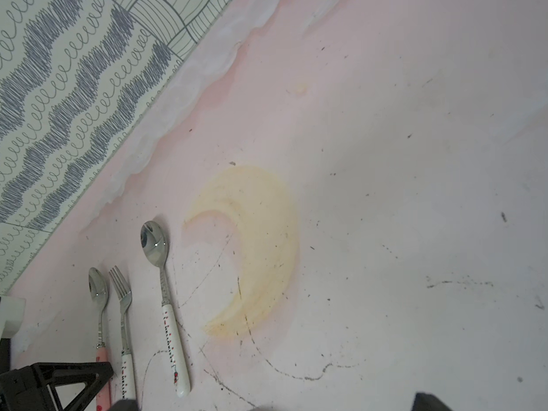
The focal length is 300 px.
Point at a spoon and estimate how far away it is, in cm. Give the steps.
Position in the image: (153, 240)
Edges: (149, 220), (189, 390)
Size in the image = sqrt((189 - 149)**2 + (390 - 220)**2) = 175 px
Actual size ~ 17.2 cm
Depth = focal length * actual size / size in the image = 300 * 17.2 / 175 = 29.5 cm
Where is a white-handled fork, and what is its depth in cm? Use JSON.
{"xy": [121, 285], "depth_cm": 36.9}
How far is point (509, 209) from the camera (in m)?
0.161
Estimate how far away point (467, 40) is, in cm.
19.3
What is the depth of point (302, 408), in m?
0.204
